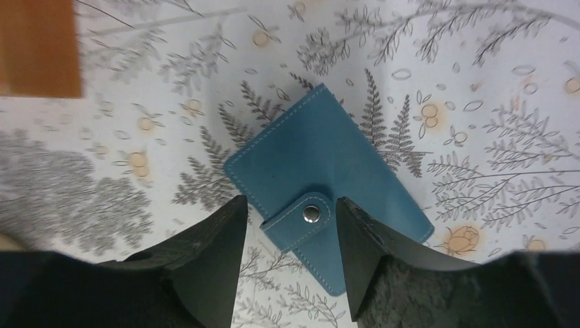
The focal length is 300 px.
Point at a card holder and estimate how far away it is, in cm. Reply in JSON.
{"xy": [310, 162], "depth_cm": 15.9}
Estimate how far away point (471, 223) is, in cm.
18.1
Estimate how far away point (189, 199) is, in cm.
19.1
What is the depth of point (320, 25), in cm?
16.6
